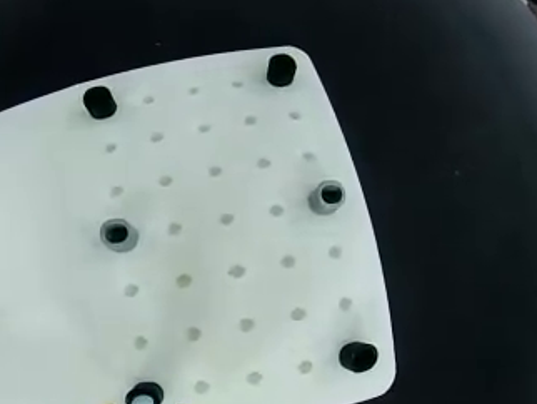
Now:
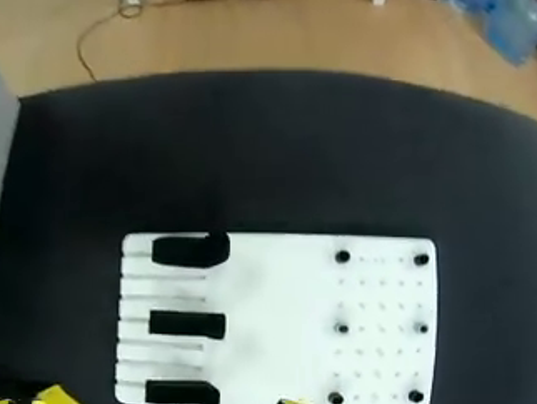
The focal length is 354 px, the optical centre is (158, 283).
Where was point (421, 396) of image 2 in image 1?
[369, 353]
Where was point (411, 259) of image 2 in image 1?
[259, 77]
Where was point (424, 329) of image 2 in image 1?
[334, 199]
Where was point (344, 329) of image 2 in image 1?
[125, 236]
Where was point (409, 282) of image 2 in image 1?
[269, 117]
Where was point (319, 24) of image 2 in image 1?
out of view
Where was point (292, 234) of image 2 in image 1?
[19, 103]
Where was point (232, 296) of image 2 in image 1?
out of view
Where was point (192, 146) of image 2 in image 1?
out of view
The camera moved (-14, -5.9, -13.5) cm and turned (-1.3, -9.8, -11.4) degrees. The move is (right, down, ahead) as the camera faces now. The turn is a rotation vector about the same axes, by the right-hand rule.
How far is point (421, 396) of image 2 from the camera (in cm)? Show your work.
Same point in image 1: (369, 353)
Lens distortion: too large to triangulate
Estimated depth ≈ 23.2 cm
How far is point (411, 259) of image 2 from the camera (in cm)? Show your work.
Same point in image 1: (259, 77)
Lens distortion: too large to triangulate
Estimated depth ≈ 25.5 cm
